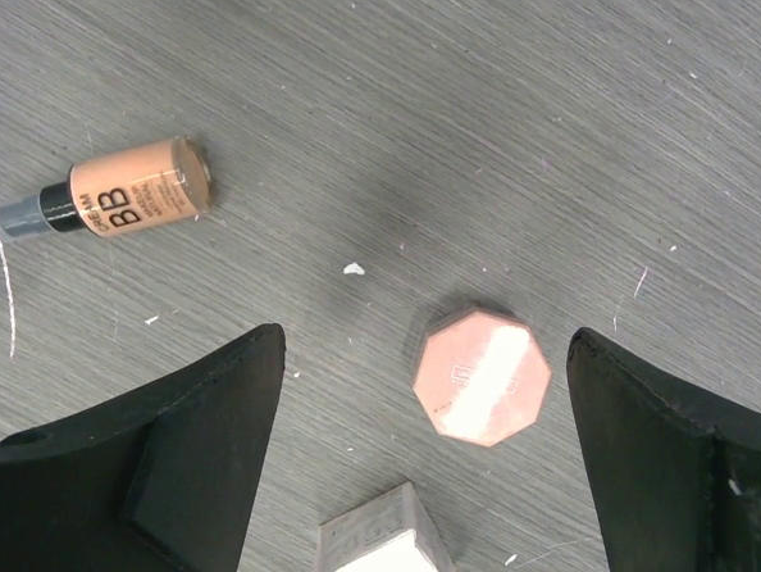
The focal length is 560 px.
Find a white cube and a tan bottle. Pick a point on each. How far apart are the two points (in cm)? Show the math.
White cube: pixel (381, 539), depth ≈ 25.9 cm
Tan bottle: pixel (139, 187), depth ≈ 24.1 cm
Gap across the image ≈ 19.3 cm
Depth gap = 25.9 − 24.1 = 1.8 cm
Straight-line distance = √(gap across the image² + depth gap²) = √(19.3² + 1.8²) = 19.4 cm
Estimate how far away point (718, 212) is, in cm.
29.8
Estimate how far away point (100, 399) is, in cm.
28.5
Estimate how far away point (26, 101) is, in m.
0.27
